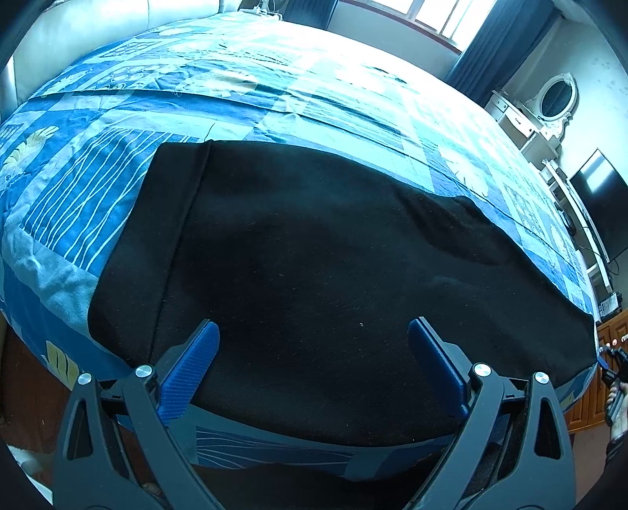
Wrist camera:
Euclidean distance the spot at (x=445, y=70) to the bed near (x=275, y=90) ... 120.3 inches
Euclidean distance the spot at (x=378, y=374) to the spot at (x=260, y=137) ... 9.0 inches
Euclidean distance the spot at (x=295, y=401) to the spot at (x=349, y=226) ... 3.8 inches
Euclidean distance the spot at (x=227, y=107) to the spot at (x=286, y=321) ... 10.5 inches
